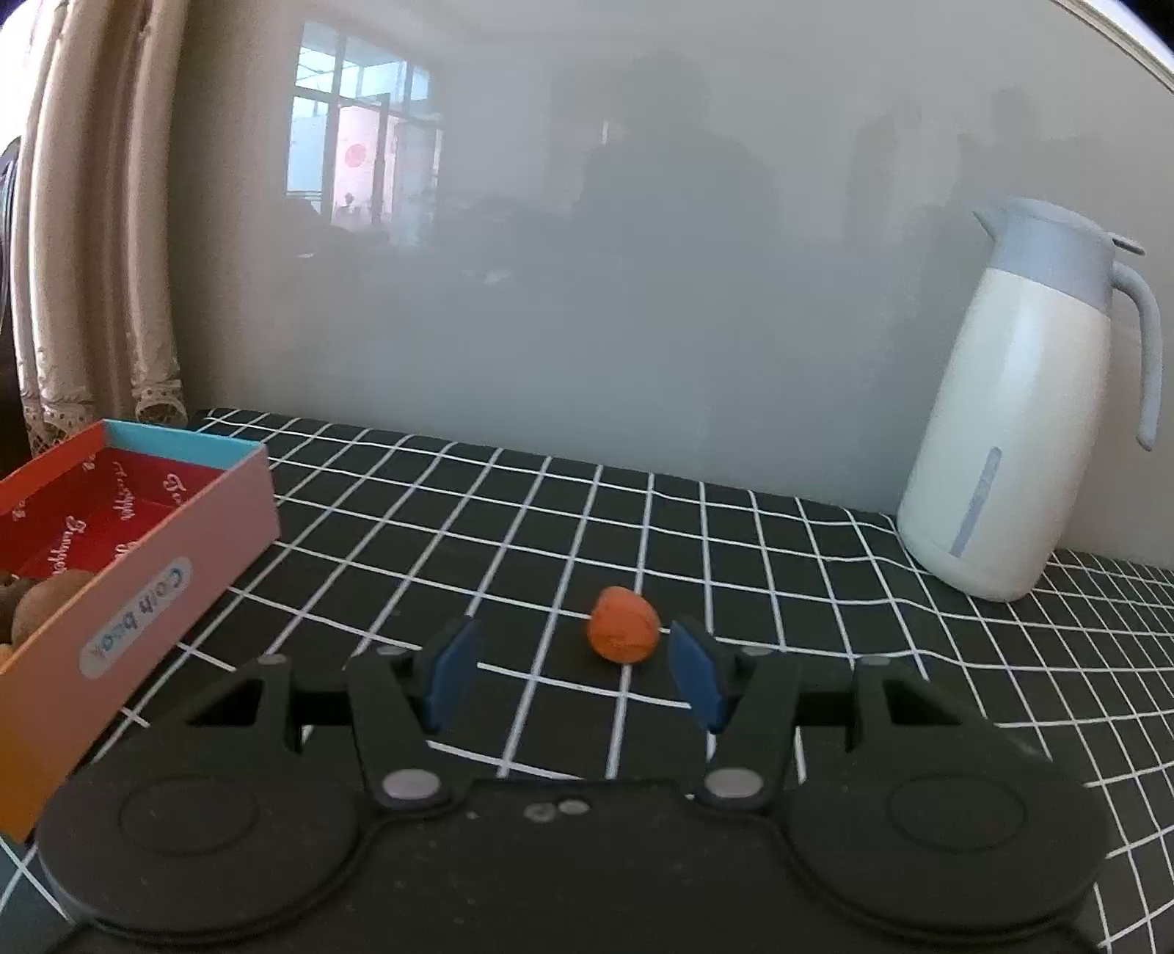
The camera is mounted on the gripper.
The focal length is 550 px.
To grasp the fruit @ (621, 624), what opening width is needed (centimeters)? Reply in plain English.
The breadth of the fruit @ (621, 624) is about 3.2 centimeters.
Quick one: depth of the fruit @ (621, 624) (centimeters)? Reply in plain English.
The estimated depth of the fruit @ (621, 624) from the camera is 22.0 centimeters.
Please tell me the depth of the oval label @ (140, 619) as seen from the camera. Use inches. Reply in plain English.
The estimated depth of the oval label @ (140, 619) from the camera is 6.6 inches.
